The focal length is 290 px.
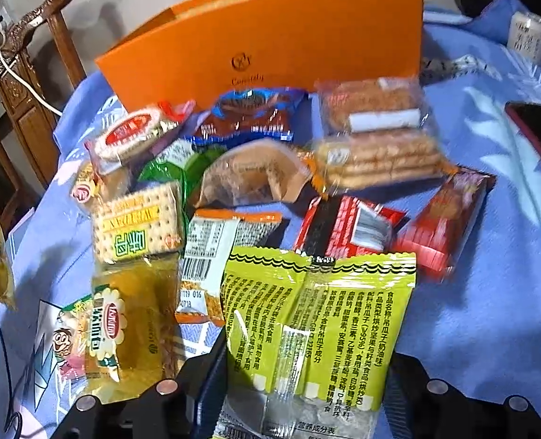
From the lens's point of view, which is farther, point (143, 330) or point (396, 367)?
point (143, 330)

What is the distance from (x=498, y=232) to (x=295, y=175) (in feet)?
0.451

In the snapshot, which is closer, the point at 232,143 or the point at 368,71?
the point at 232,143

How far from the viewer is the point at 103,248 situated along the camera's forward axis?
0.677ft

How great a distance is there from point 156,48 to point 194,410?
30.7 cm

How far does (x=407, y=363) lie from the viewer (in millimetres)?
79

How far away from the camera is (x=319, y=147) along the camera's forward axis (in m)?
0.179

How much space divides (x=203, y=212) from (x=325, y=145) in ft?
0.305

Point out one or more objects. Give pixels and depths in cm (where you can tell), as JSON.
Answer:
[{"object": "small can", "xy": [530, 32]}, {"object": "lime-green snack packet", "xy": [312, 341], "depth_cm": 8.8}]

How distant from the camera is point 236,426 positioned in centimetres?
8.8

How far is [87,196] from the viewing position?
23.5cm

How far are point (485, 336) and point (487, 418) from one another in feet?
0.286

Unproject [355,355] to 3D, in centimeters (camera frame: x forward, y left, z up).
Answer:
(8.4, -2.7, -4.4)

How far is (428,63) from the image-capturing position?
0.286 meters

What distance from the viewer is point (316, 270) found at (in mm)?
109

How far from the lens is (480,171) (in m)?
0.171

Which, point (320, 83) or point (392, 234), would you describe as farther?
point (320, 83)

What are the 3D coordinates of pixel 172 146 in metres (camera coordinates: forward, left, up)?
(0.227, 0.081, 0.062)
